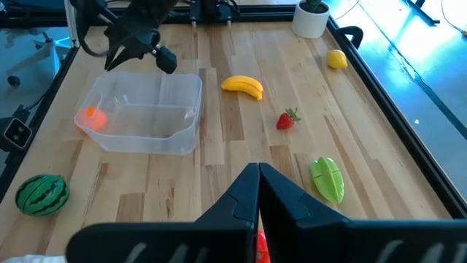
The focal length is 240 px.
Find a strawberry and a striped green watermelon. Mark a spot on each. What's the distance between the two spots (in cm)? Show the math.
Strawberry: pixel (287, 117), depth ≈ 47.5 cm
Striped green watermelon: pixel (42, 193), depth ≈ 32.9 cm
Difference across the image ≈ 39.2 cm
Depth difference = 47.5 - 32.9 = 14.6 cm
Straight-line distance = √(difference across the image² + depth difference²) = √(39.2² + 14.6²) = 41.8 cm
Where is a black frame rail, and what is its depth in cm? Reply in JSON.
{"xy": [185, 14], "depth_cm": 70.2}
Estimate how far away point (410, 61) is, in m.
2.17
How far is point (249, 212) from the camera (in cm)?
6.2
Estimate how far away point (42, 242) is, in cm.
33.8
